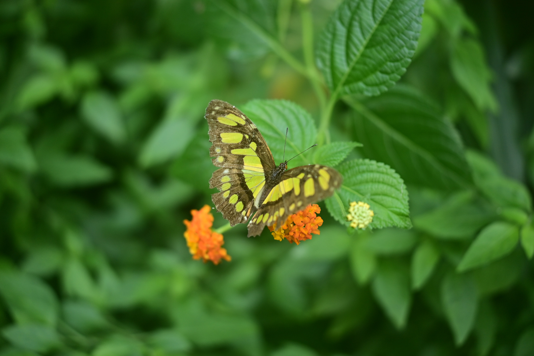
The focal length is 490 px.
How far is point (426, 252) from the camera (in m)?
0.263
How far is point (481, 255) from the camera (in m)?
0.225
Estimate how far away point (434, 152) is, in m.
0.250
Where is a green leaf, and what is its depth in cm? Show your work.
Location: (411, 138)
Edges: (346, 98), (470, 183)
Size in the image = √((470 − 346)² + (183 − 98)²) = 150 px
Physical size ≈ 7.8 cm
Depth = focal length × physical size ÷ size in the image = 490 × 7.8 ÷ 150 = 25.5 cm
